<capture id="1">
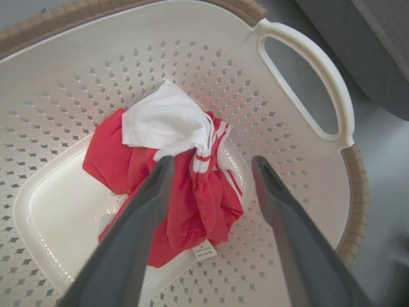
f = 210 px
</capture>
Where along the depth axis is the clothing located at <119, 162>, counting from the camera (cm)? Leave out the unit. 21.4
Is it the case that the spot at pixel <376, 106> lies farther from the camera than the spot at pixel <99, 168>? yes
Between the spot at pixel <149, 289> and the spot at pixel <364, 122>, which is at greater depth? spot at pixel <364, 122>
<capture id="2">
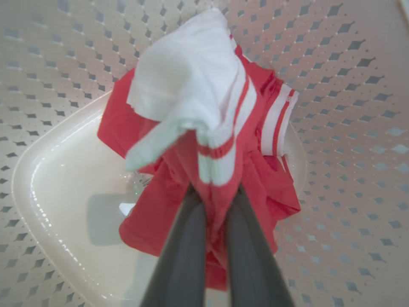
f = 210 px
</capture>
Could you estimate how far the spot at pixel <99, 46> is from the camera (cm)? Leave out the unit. 14.3
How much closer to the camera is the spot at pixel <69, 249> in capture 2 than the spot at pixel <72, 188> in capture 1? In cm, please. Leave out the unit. 4.8
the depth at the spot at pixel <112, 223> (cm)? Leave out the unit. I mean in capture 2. 19.7
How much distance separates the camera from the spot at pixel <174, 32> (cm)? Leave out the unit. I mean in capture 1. 17.4
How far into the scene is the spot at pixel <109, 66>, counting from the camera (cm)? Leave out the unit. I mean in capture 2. 16.5
